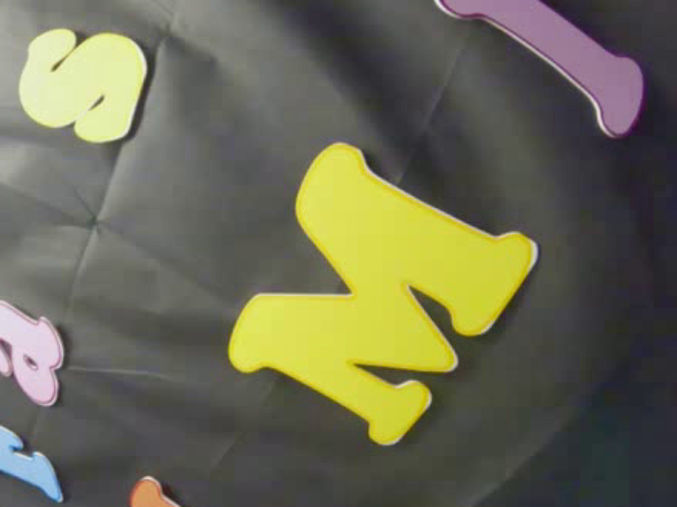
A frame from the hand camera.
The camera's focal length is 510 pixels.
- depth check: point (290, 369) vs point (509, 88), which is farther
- point (290, 369)
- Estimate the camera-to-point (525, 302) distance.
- 56.3 centimeters
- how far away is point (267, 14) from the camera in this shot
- 55.0 centimeters
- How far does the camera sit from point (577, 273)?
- 54.1 centimeters
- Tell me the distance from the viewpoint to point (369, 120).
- 55.8 centimeters
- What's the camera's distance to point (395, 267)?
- 58.5 centimeters
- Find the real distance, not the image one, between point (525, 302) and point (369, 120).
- 28.8 centimeters
